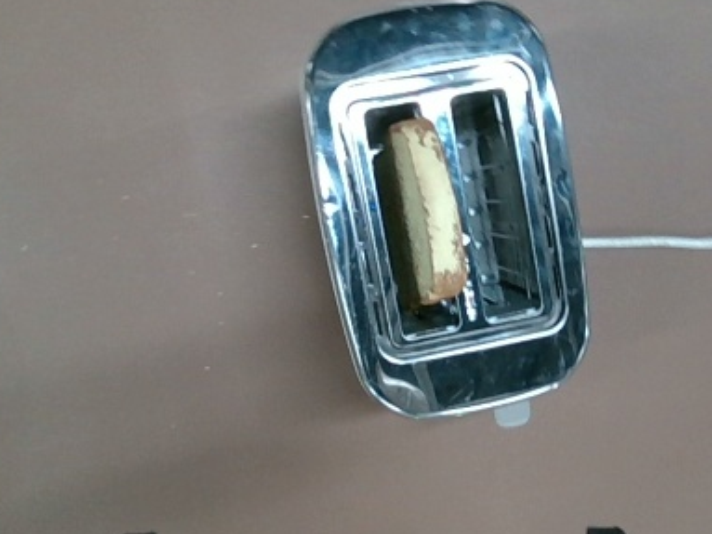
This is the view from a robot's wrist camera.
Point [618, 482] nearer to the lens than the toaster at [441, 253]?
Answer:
No.
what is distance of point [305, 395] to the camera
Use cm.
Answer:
Approx. 61.2 centimetres.
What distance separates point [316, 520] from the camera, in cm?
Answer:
Approx. 62.0 centimetres.
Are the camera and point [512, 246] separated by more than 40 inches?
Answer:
No.
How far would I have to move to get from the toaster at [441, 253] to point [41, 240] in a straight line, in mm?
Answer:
Approx. 360 millimetres.
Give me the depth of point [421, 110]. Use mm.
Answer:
Approx. 424 millimetres.
